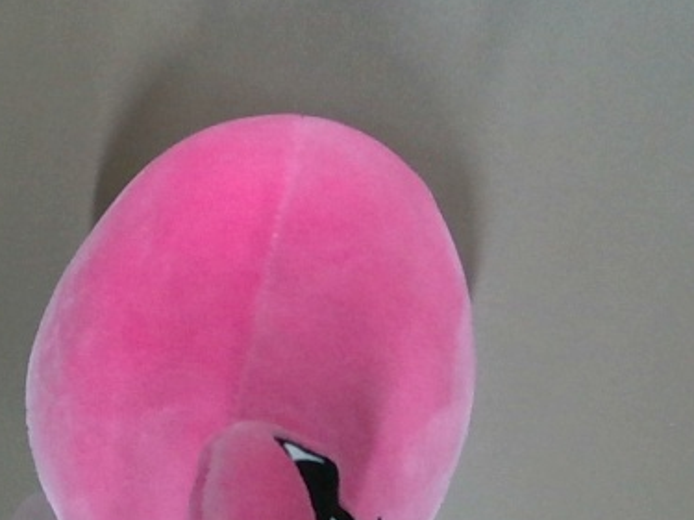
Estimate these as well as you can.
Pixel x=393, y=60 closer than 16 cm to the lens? no
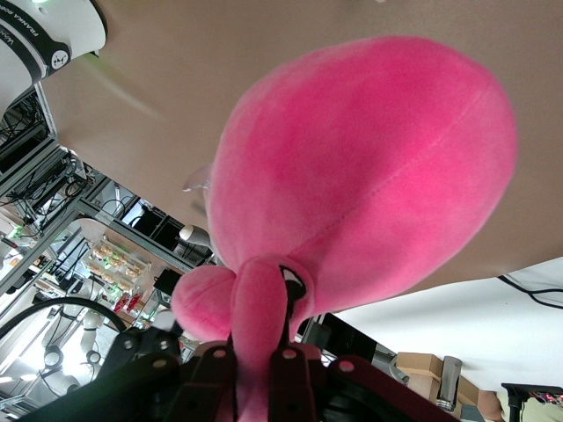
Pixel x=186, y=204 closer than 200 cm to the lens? yes
